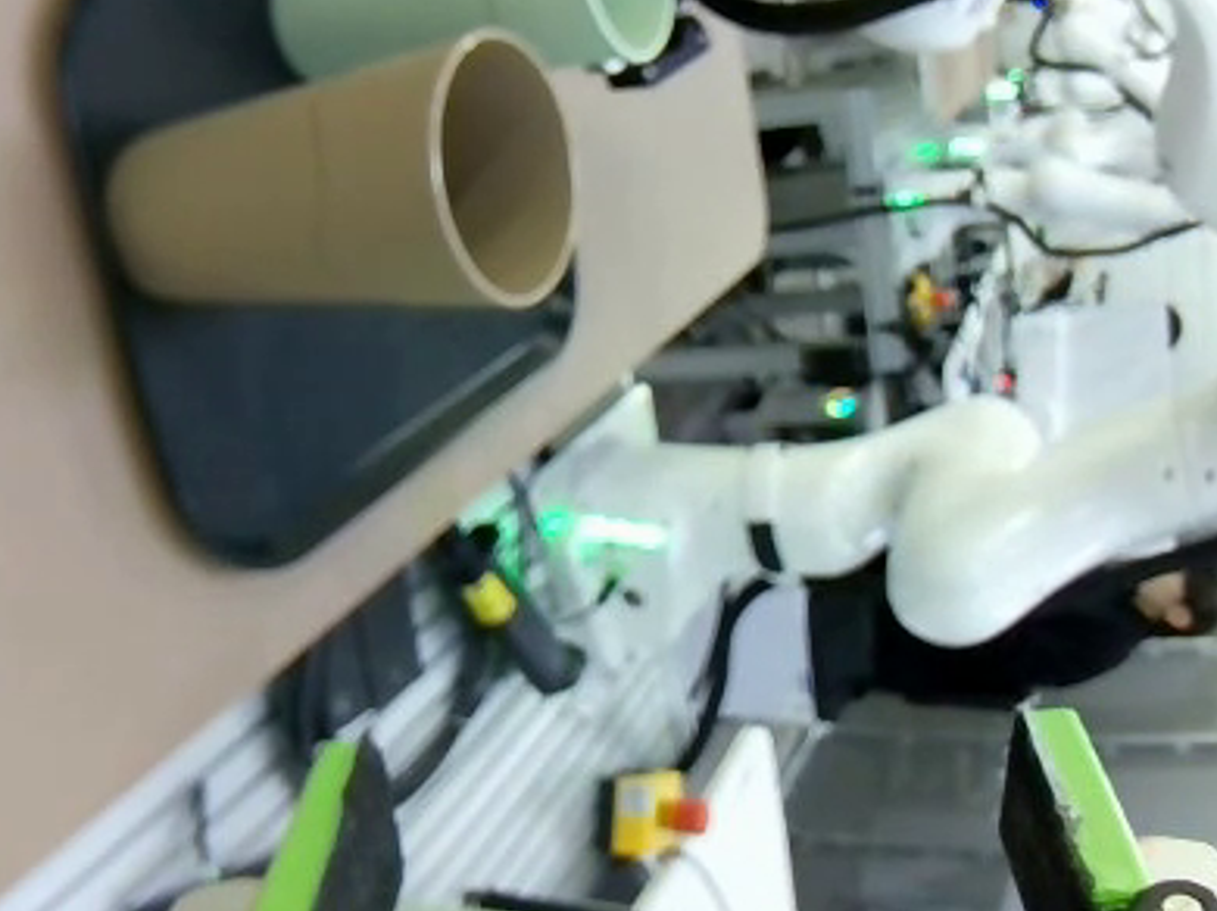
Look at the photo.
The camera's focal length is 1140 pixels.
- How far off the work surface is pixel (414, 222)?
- About 15.0 cm
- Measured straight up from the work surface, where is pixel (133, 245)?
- About 1.6 cm
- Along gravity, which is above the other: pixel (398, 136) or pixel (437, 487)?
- Pixel (398, 136)
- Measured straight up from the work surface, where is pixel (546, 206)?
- About 15.2 cm
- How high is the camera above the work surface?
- About 34.2 cm
